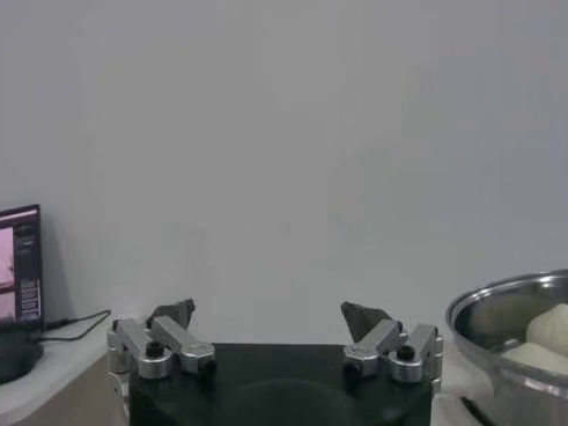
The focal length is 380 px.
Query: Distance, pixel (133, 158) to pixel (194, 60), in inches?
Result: 8.8
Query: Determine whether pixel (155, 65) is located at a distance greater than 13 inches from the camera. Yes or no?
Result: Yes
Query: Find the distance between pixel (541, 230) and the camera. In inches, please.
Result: 26.0
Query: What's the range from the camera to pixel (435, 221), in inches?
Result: 26.7
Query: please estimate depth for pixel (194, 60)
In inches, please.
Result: 28.2
